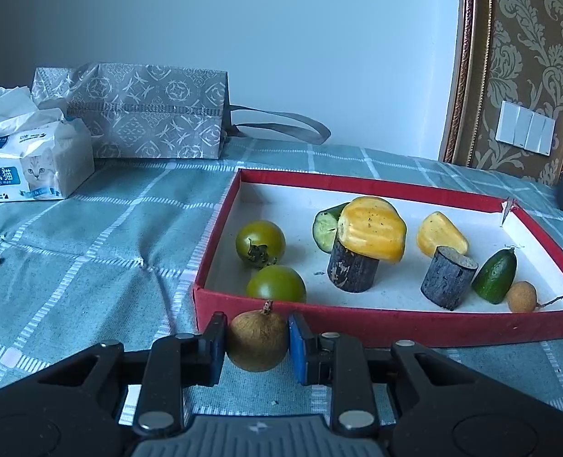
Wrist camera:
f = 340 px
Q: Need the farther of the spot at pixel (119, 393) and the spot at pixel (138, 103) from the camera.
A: the spot at pixel (138, 103)
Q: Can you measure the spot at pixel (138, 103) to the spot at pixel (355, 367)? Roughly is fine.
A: 429 millimetres
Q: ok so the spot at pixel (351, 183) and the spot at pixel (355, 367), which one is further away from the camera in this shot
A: the spot at pixel (351, 183)
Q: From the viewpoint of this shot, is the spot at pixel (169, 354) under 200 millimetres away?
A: yes
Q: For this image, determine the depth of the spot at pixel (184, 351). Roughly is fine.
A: 95 millimetres
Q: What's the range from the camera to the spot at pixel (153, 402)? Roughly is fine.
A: 63 millimetres
